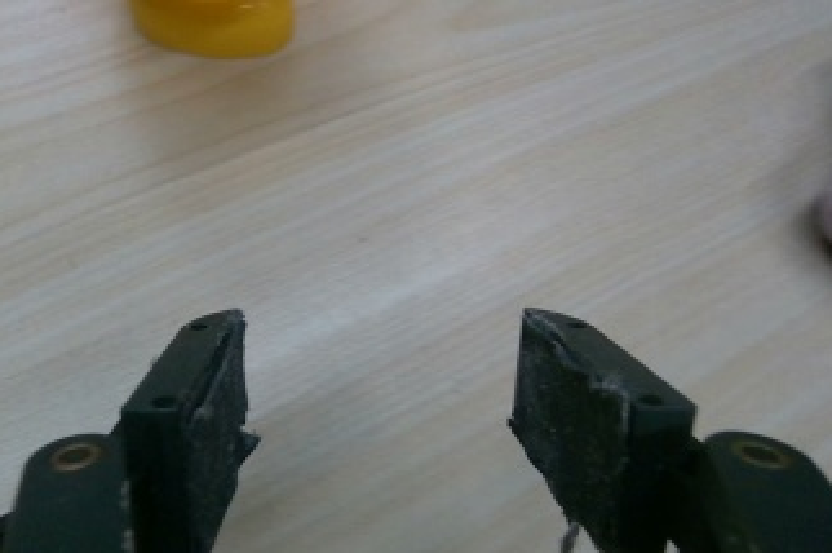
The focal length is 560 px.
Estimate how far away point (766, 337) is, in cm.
15.1
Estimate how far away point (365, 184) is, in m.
0.157
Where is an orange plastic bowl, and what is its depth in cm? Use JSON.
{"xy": [210, 24], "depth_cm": 16.0}
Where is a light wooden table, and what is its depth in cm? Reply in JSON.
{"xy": [52, 195], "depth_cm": 14.7}
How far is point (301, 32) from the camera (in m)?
0.178
